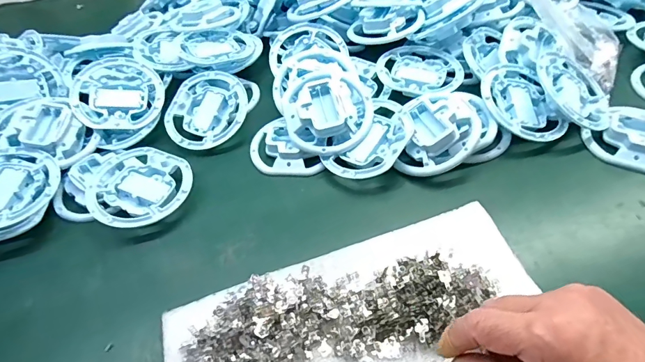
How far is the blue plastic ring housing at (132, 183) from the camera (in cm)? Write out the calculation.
Edge pixels: (86, 189), (191, 189)
Actual size ≈ 11.4 cm
Apparent size = 191 - 86 = 105 px
Focal length ≈ 400 px
Distance = focal length · actual size / apparent size = 400 · 11.4 / 105 = 43.4 cm
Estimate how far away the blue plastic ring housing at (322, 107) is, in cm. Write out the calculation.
Edge pixels: (282, 113), (374, 113)
Actual size ≈ 10.5 cm
Apparent size = 374 - 282 = 92 px
Distance = focal length · actual size / apparent size = 400 · 10.5 / 92 = 45.7 cm
